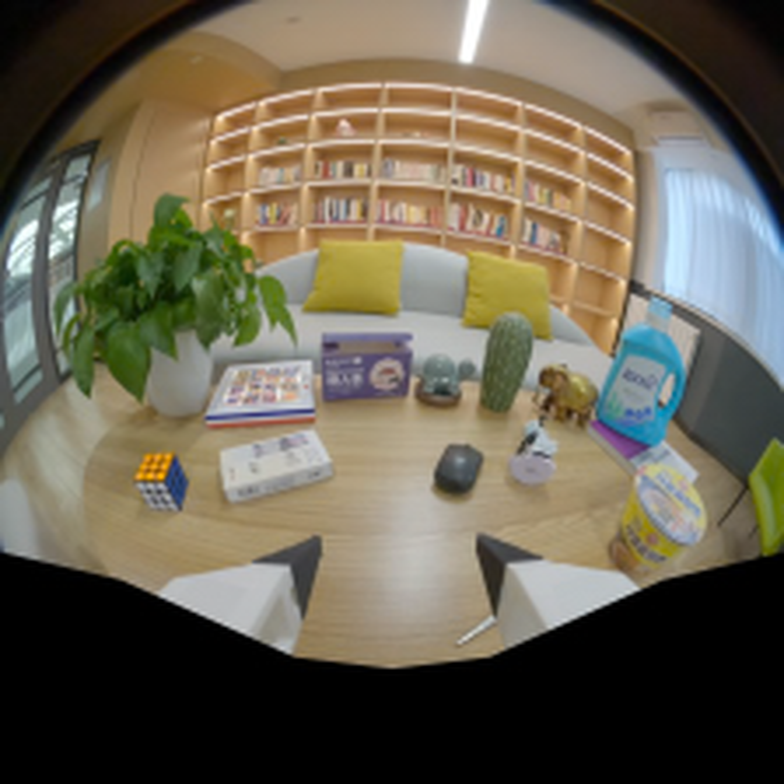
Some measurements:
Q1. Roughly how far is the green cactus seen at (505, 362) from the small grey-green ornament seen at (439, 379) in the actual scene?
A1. Around 12.2 cm.

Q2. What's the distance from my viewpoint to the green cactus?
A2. Around 49.7 cm.

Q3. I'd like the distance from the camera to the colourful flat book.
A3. Around 52.0 cm.

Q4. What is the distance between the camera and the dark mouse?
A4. Around 37.6 cm.

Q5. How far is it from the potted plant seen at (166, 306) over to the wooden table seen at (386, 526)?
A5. Around 40.6 cm.

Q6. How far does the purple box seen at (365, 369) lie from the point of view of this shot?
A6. Around 53.6 cm.

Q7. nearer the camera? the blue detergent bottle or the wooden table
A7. The wooden table.

